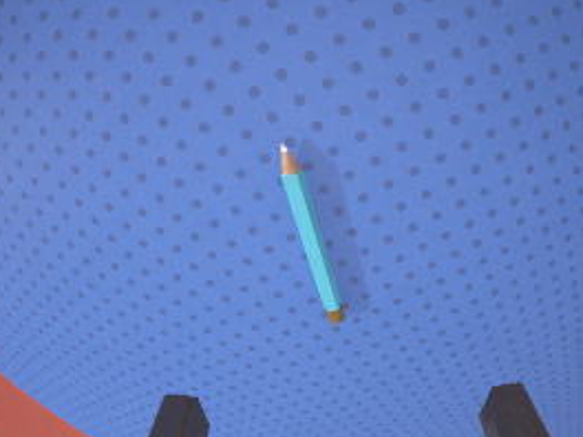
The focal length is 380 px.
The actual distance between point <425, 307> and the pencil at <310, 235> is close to three inches.
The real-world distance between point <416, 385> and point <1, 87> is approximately twelve inches.
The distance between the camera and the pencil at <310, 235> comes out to seven inches.
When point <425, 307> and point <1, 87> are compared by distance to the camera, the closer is point <1, 87>.
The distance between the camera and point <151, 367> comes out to nine inches.
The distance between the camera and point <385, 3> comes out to five inches.
